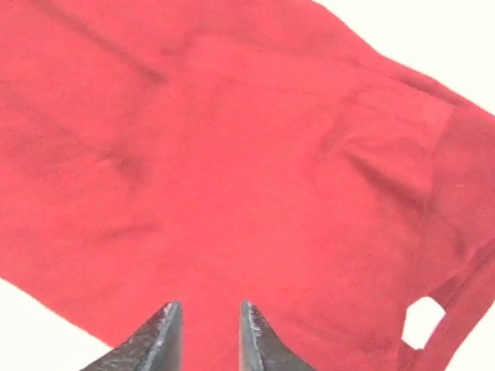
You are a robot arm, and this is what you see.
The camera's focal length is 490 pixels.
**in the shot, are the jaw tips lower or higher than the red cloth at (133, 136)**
lower

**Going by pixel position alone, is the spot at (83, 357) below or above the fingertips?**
below

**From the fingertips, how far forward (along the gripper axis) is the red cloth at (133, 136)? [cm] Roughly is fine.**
approx. 17 cm

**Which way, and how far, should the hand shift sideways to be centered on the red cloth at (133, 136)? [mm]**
left 55 mm

